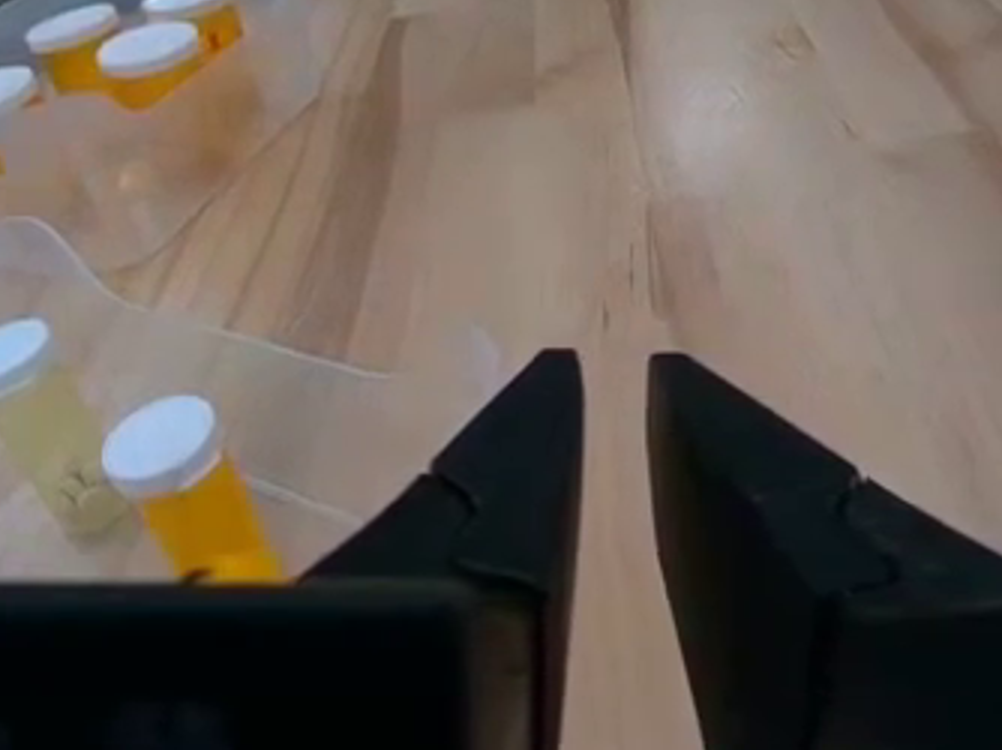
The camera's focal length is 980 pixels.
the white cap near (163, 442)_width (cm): 3
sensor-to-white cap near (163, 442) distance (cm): 22
